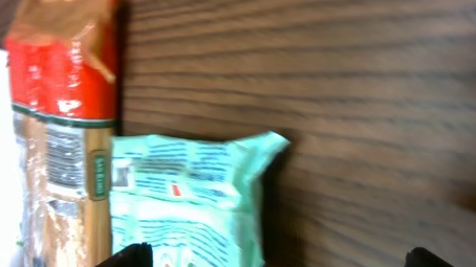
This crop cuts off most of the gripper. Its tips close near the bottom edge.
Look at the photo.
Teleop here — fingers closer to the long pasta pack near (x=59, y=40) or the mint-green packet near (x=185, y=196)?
The mint-green packet.
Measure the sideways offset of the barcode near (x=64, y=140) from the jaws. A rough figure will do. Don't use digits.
Left: one hundred twenty-four millimetres.
